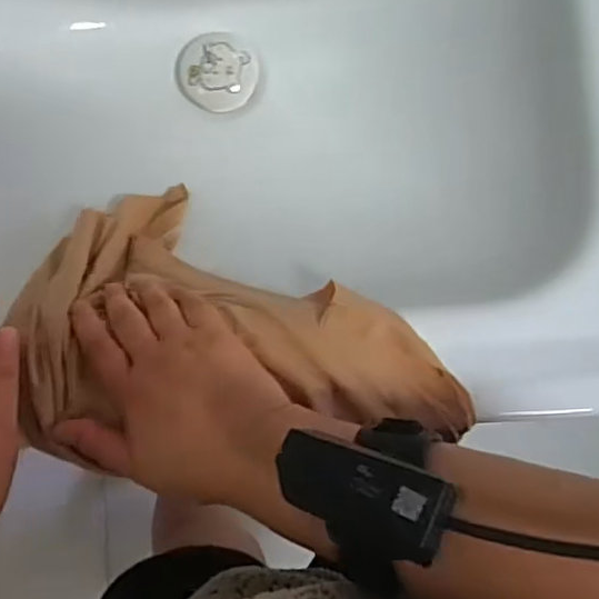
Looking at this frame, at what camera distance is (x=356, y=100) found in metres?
0.568

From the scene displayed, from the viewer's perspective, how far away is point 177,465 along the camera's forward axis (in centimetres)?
39.1

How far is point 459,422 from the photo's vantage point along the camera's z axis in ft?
1.410

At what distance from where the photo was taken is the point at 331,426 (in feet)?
1.214

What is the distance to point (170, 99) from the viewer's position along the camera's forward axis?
56.9 centimetres

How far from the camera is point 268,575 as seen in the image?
421 mm

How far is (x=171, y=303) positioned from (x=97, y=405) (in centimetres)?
7.4

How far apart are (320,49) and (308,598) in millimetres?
415

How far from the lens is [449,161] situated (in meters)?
0.539

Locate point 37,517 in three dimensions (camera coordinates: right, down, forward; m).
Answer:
(-0.316, 0.257, 0.858)

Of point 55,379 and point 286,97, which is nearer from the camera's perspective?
point 55,379

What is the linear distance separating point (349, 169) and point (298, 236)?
2.89 inches

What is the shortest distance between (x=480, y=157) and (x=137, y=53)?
0.287m

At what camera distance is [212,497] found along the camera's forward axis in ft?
1.271

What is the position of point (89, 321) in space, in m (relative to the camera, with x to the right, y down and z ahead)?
(-0.131, 0.013, 0.429)

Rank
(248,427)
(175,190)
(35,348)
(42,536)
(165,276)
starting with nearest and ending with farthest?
(248,427), (35,348), (165,276), (175,190), (42,536)

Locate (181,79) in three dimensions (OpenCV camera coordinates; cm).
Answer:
(-9.9, -18.6, 55.9)

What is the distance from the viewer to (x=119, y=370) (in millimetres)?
411

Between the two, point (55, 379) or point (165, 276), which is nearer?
point (55, 379)

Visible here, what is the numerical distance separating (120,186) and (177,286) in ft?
0.524

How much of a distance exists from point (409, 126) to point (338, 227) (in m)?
0.104

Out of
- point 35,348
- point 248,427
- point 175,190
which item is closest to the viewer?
point 248,427

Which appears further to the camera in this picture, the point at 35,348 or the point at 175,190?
the point at 175,190
